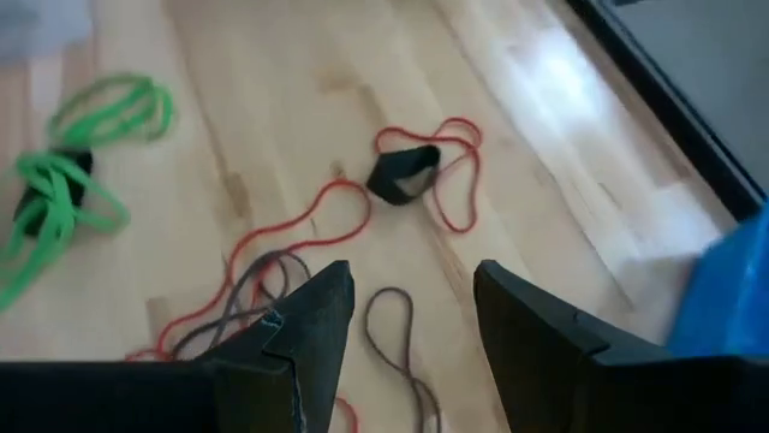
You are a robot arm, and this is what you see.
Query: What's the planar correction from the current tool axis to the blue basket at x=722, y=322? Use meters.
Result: right: 0.165 m and down: 0.068 m
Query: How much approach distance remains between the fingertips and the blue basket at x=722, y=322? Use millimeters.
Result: 71 mm
